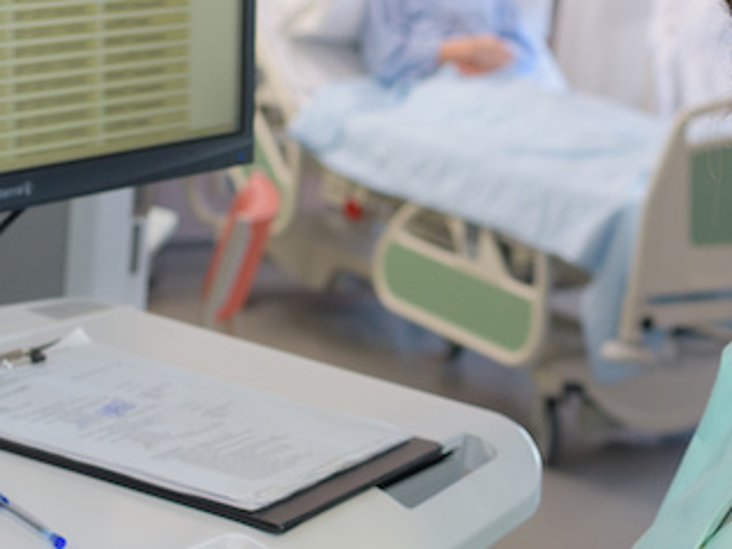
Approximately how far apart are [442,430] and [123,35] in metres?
0.45

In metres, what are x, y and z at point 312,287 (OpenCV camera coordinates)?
(-0.15, 0.04, 4.72)

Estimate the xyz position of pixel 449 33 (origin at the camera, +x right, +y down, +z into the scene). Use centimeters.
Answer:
(24, -68, 456)

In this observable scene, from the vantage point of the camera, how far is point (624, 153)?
3916 millimetres

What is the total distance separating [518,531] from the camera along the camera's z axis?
3.22 metres

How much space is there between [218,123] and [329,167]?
2.62m

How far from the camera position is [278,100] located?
439 centimetres

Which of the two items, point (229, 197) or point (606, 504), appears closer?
point (606, 504)

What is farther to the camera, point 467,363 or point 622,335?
point 467,363

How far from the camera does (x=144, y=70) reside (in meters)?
1.50

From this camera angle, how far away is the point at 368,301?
15.9 ft

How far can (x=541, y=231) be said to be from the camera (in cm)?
356

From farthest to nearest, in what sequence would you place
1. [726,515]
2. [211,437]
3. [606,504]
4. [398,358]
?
[398,358]
[606,504]
[211,437]
[726,515]

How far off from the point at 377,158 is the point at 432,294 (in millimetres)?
399

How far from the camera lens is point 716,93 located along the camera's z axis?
5527 millimetres

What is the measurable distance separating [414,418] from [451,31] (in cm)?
321

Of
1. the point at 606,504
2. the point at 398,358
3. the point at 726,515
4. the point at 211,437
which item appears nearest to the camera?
the point at 726,515

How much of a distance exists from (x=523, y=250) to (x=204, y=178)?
140cm

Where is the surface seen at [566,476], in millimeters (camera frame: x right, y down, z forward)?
(448, 452, 3558)

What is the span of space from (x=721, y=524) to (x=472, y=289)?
109 inches

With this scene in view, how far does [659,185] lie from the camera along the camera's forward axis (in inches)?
131

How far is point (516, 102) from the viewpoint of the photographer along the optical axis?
13.9 feet
